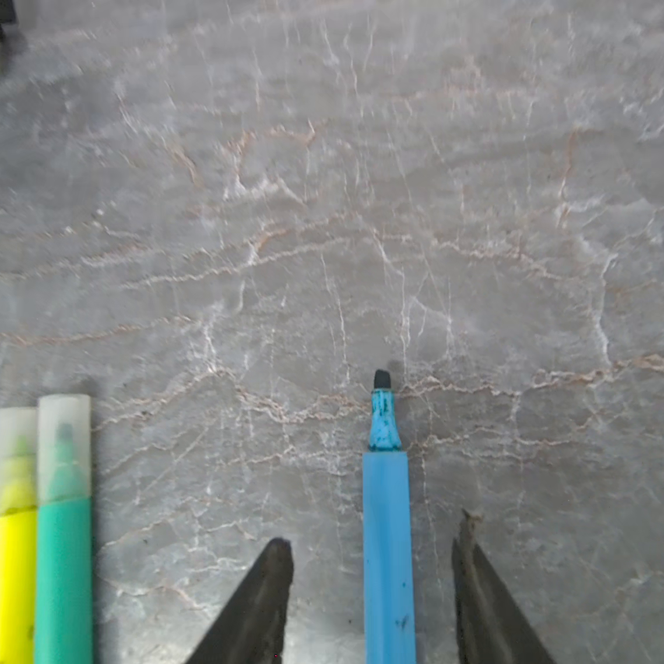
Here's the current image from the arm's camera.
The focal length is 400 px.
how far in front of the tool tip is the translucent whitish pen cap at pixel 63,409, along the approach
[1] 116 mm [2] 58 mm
[2]
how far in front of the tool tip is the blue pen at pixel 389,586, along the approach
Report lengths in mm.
11 mm
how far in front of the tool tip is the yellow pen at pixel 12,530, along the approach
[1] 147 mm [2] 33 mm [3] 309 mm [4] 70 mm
[2]
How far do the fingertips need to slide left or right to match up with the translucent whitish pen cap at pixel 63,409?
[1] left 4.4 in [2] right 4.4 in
[1]
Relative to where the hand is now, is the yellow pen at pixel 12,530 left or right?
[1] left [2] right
[1]
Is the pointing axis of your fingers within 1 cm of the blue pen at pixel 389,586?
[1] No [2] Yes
[1]
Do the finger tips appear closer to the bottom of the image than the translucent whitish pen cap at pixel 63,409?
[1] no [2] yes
[2]
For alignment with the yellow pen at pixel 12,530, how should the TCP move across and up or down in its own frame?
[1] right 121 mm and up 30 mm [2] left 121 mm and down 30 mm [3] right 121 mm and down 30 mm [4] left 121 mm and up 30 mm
[2]
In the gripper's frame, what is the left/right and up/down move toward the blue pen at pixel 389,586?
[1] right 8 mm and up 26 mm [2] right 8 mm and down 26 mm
[2]
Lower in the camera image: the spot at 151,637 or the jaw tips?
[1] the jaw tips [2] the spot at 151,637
[2]
